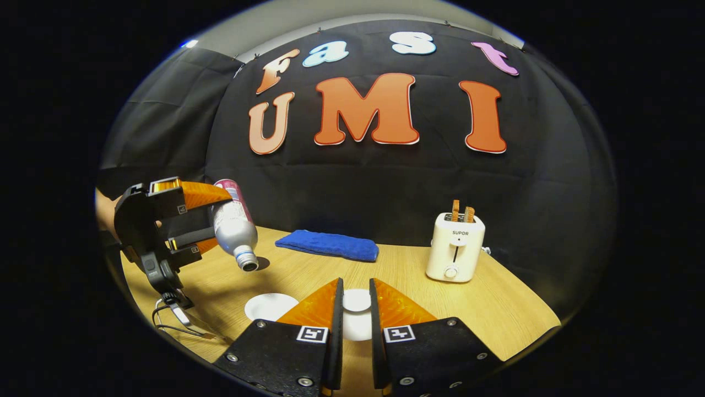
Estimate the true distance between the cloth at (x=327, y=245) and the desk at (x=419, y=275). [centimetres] Close to 30 centimetres.
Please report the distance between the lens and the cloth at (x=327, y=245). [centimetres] Its depth is about 55 centimetres.
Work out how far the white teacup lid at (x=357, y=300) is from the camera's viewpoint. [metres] 0.11 metres.
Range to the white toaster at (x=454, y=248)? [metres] Somewhere near 0.30 metres.
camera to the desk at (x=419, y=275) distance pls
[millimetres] About 381 millimetres.
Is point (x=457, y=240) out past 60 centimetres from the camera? no
